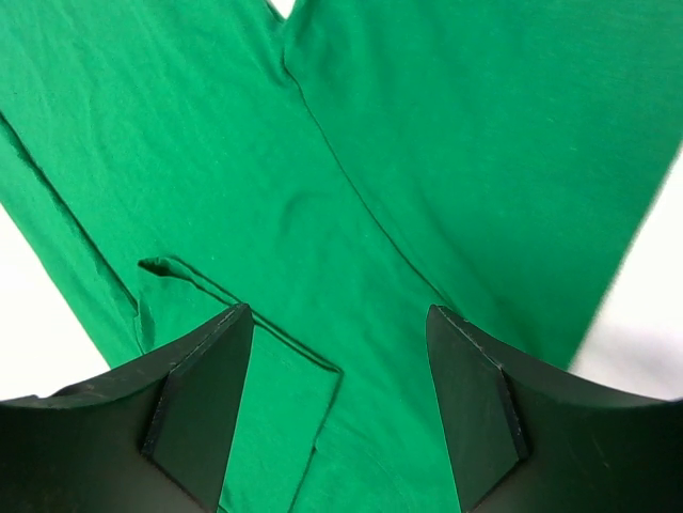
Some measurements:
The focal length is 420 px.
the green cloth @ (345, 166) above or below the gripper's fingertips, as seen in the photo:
Above.
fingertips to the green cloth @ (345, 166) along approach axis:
9.4 cm.
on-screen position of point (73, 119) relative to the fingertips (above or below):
Above.
